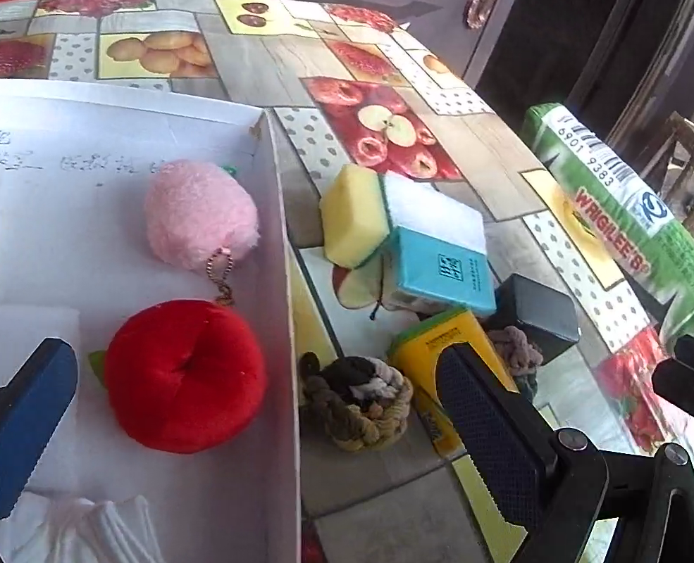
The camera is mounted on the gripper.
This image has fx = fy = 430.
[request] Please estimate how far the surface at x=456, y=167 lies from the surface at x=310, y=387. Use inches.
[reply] The 3D distance between the surface at x=456, y=167 and the surface at x=310, y=387 comes to 11.4 inches.
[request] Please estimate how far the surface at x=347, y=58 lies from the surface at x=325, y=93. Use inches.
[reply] The 3D distance between the surface at x=347, y=58 and the surface at x=325, y=93 comes to 4.4 inches.
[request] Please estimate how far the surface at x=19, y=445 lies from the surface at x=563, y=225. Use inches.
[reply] The 3D distance between the surface at x=19, y=445 and the surface at x=563, y=225 comes to 18.4 inches.
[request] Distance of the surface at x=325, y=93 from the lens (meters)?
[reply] The range from the camera to the surface at x=325, y=93 is 0.412 meters.
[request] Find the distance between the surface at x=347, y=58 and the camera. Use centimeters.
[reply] The range from the camera to the surface at x=347, y=58 is 48.4 centimeters.
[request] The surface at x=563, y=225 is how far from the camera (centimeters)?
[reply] Seen from the camera, the surface at x=563, y=225 lies at a depth of 41.7 centimeters.
